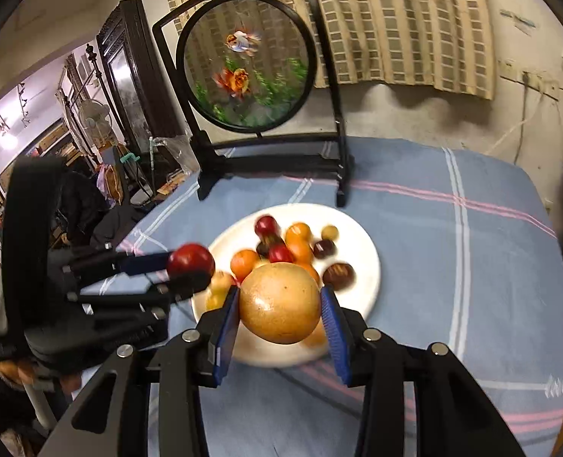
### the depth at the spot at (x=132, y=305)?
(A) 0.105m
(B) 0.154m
(A)

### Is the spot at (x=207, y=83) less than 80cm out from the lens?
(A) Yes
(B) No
(A)

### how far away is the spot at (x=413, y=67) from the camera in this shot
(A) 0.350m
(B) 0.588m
(B)

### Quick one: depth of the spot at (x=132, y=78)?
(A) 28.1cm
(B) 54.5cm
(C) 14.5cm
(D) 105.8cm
(D)

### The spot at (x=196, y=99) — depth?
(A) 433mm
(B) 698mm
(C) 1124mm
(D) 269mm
(A)

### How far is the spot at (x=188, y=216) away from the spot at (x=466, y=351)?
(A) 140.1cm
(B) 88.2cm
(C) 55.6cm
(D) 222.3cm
(C)

